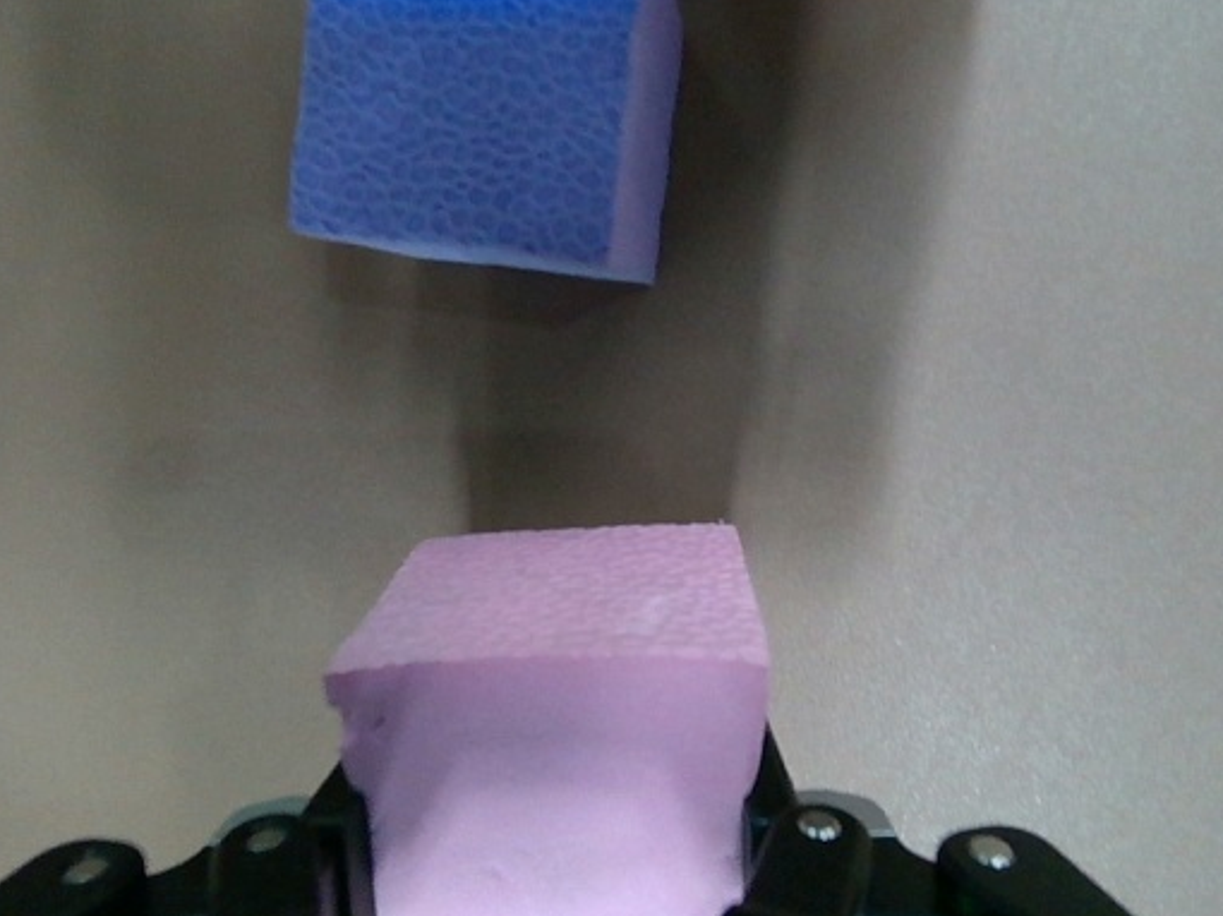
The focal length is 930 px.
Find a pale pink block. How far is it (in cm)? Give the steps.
Position in the image: (547, 694)
Opposite edges: (344, 748), (758, 748)
Size in pixels = 758 - 344 = 414 px
True size ≈ 5.8 cm
Depth = focal length · true size / size in pixels = 930 · 5.8 / 414 = 13.0 cm
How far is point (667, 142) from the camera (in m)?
0.200
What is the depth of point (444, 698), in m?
0.127
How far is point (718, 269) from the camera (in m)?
0.208
